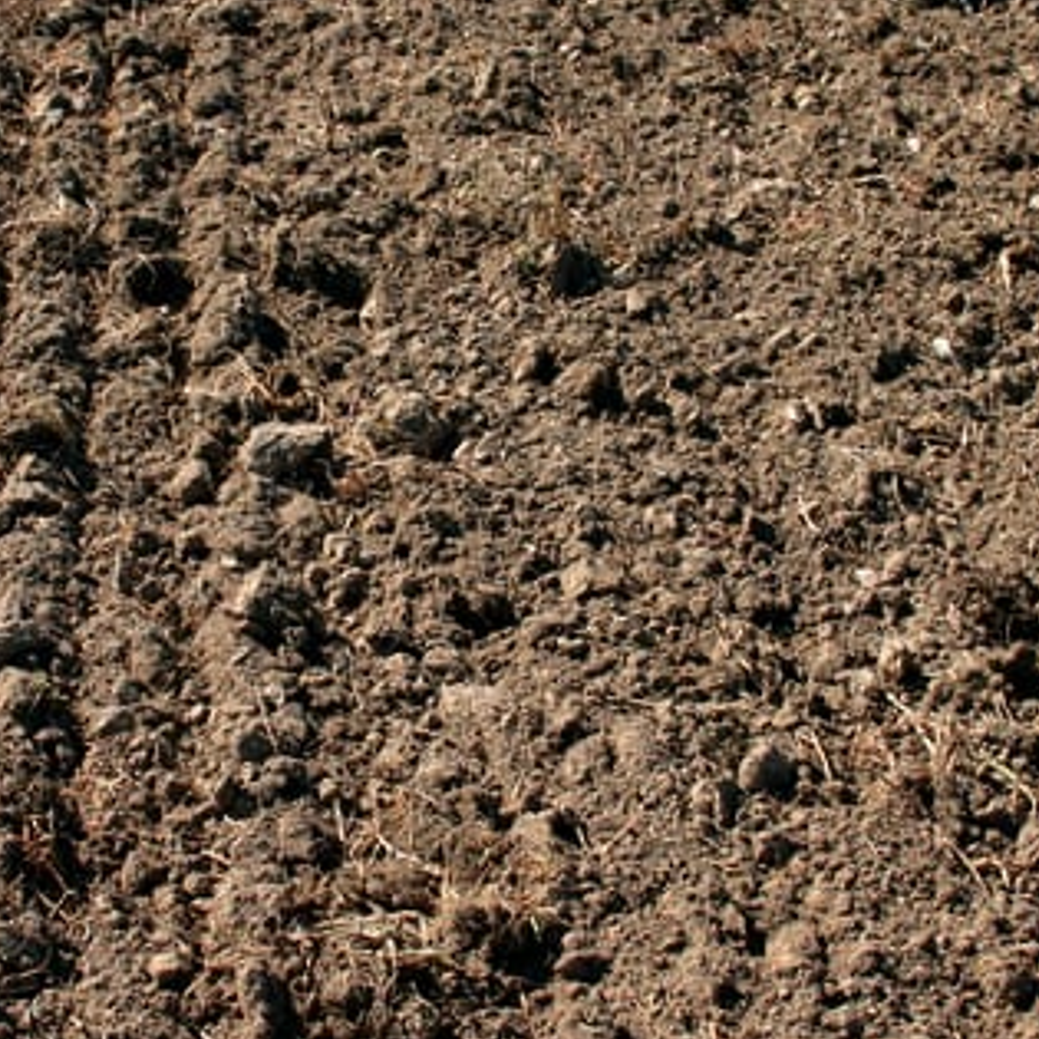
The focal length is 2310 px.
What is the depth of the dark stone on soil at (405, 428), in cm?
483.2
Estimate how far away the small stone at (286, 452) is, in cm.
479.3
